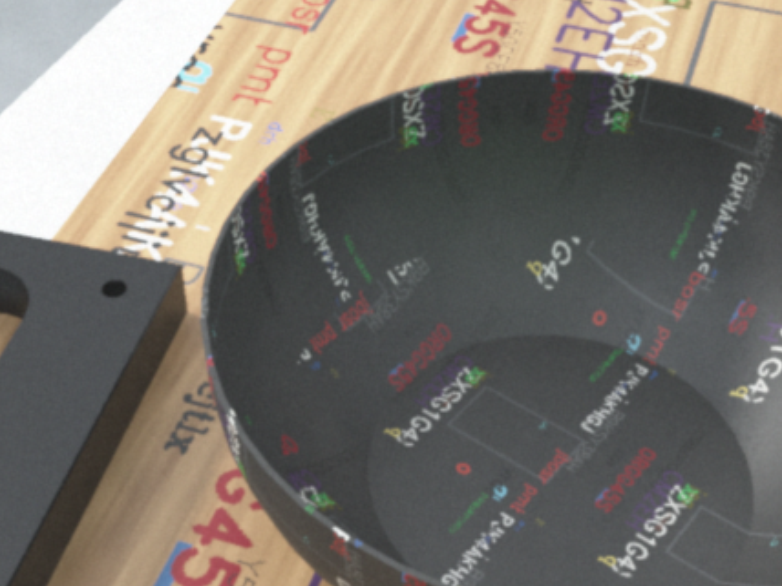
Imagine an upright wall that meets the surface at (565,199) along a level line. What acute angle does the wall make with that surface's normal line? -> 57 deg
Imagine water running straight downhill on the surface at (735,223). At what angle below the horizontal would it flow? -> 64 deg
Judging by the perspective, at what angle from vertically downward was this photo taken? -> 46 deg
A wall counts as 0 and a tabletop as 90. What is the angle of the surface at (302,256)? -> 26 deg
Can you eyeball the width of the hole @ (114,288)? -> 0.2 inches
